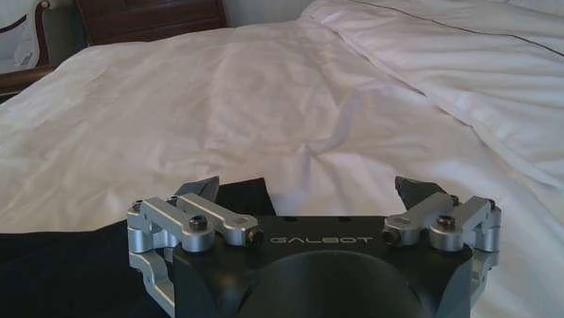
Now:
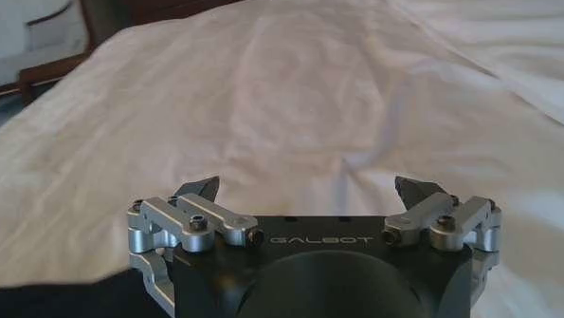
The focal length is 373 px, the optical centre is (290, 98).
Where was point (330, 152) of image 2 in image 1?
[295, 143]
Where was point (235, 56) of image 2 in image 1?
[208, 73]
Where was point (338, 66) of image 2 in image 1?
[301, 84]
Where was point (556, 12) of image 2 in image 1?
[465, 48]
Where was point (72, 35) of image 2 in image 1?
[21, 51]
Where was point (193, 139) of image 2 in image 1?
[175, 134]
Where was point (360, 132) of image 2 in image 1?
[320, 130]
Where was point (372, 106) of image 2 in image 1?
[329, 112]
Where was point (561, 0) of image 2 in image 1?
[469, 40]
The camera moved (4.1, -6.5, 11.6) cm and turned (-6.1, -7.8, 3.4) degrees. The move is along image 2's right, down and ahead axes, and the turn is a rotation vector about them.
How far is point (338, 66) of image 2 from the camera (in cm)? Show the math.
Same point in image 1: (301, 84)
Lens distortion: small
With the camera's turn undone = (301, 84) rotated by (6.1, 7.8, -3.4) degrees = (351, 41)
Disparity in y = 41 - 66 = -25 px
Pixels from centre = 41 - 98 = -57 px
Depth = (focal length * move down - pixels from centre * move ahead) / disparity = (373 * (-6.5) - (-57) * 11.6) / (-25) = (-2424.5 - (-661.2)) / (-25) = -1763.3 / (-25) = 70.5 cm
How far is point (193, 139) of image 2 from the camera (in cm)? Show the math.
Same point in image 1: (175, 134)
Lens distortion: small
With the camera's turn undone = (175, 134) rotated by (6.1, 7.8, -3.4) degrees = (230, 99)
Disparity in y = 99 - 139 = -40 px
Pixels from centre = 99 - 98 = 1 px
Depth = (focal length * move down - pixels from centre * move ahead) / disparity = (373 * (-6.5) - 1 * 11.6) / (-40) = (-2424.5 - 11.6) / (-40) = -2436.1 / (-40) = 60.9 cm
